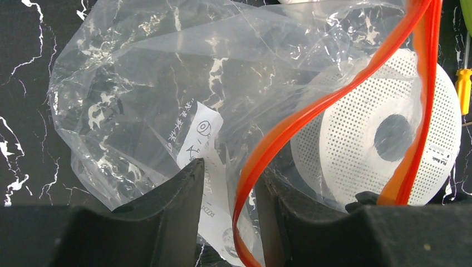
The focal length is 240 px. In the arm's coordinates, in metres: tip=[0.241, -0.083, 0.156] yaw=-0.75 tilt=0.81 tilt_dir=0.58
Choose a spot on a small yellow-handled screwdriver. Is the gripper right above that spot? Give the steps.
Small yellow-handled screwdriver: at (463, 83)
Where the gripper would land: (200, 140)
Error right in the image: about 0.395 m
Error up in the image: about 0.078 m
Image right, in the arm's axes = (cos(yaw), sin(yaw)) = (cos(-0.75), sin(-0.75)) = (0.732, -0.682)
Image up, in the arm's axes = (-sin(yaw), cos(yaw)) = (0.682, 0.732)
Move = error right * image right + error up * image up = 0.395 * (0.732, -0.682) + 0.078 * (0.682, 0.732) = (0.342, -0.212) m
New position = tip + move = (0.241, -0.083) + (0.342, -0.212) = (0.583, -0.295) m
Length of the move = sqrt(0.342^2 + (-0.212)^2) = 0.402 m
Lined up (within 0.02 m)? 0.402 >= 0.02, so no
